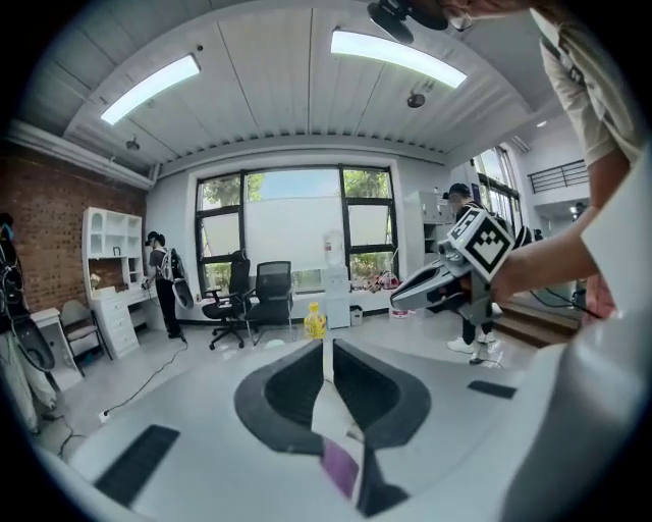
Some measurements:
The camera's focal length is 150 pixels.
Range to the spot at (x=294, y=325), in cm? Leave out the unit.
214
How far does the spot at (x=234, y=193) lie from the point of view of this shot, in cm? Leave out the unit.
237
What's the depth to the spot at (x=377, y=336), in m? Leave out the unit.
1.75
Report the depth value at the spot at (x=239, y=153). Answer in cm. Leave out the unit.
194
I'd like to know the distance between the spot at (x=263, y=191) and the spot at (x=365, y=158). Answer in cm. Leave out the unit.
186
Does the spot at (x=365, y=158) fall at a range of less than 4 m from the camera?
yes
